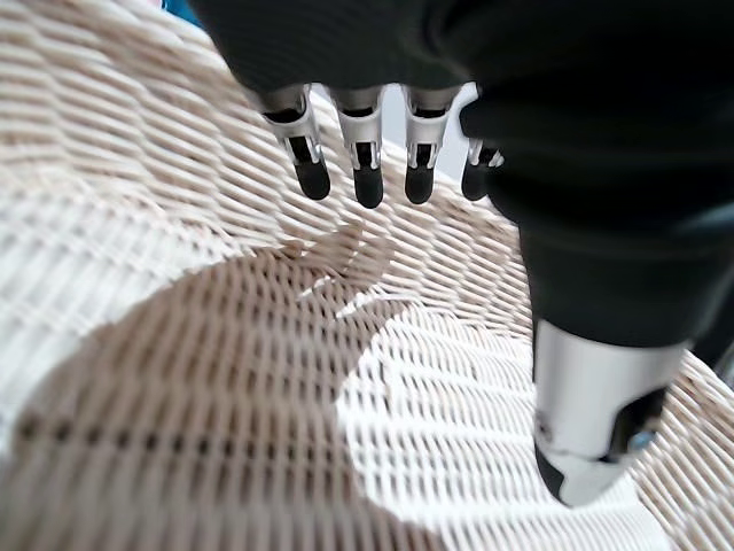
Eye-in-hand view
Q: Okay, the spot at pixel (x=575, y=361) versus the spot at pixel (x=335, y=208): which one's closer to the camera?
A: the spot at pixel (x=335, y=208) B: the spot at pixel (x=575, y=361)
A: B: the spot at pixel (x=575, y=361)
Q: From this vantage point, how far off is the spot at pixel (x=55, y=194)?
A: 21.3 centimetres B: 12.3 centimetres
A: B: 12.3 centimetres
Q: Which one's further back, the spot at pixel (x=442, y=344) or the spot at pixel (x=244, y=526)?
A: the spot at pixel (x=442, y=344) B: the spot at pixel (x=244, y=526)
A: A: the spot at pixel (x=442, y=344)
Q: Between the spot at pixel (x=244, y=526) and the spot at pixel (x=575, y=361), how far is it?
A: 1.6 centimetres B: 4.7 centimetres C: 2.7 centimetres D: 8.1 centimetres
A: D: 8.1 centimetres
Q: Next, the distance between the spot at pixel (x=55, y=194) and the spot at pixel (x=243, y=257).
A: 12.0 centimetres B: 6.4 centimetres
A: B: 6.4 centimetres
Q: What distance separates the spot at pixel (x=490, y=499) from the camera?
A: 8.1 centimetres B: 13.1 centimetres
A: B: 13.1 centimetres
